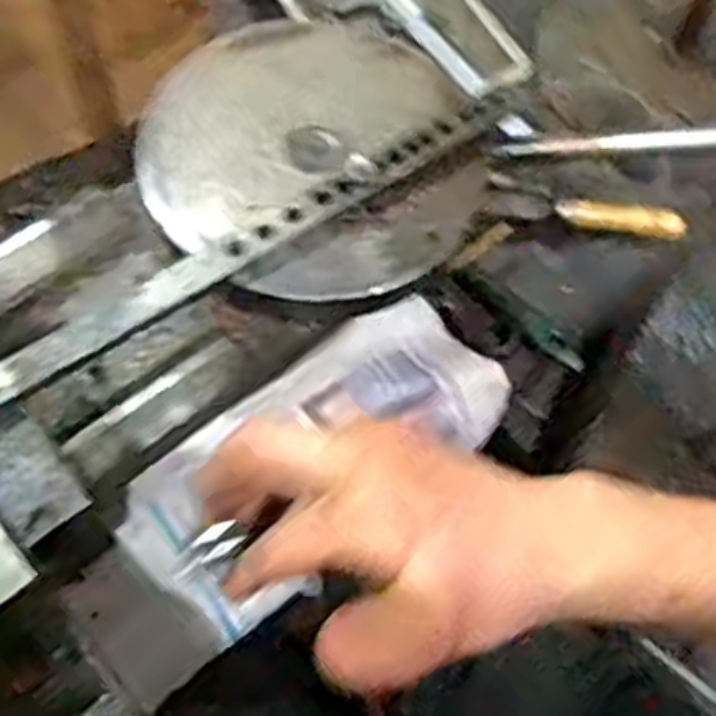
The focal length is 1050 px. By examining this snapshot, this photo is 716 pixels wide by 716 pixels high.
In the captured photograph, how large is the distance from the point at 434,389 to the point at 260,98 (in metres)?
0.205

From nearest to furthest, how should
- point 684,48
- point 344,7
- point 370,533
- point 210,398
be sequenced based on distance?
point 370,533 → point 210,398 → point 344,7 → point 684,48

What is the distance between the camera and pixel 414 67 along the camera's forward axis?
618 millimetres

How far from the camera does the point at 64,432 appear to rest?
0.523 meters

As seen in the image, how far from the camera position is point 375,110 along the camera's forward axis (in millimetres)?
597

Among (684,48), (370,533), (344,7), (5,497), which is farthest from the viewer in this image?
(684,48)

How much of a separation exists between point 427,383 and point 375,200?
140 millimetres

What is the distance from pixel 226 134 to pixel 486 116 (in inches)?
5.73

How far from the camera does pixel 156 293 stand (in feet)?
1.778

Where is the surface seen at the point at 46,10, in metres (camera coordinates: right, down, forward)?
(-0.186, -0.208, 0.645)

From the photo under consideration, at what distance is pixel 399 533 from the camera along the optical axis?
1.086 ft

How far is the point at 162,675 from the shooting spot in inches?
22.61

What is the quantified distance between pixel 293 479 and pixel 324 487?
0.012 meters

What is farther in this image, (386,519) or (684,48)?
(684,48)

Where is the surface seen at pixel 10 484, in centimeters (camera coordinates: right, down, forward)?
(-16.4, 6.0, 50.1)

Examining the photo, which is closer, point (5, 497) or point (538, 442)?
point (5, 497)

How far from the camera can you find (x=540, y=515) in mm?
359

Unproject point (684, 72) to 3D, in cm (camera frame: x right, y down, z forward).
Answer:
(58.2, -50.9, 188.1)

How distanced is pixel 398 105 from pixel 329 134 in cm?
4.3

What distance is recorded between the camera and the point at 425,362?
67.6 cm

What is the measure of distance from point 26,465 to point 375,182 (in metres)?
0.230

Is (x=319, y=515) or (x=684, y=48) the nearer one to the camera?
(x=319, y=515)

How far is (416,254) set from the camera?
0.586m
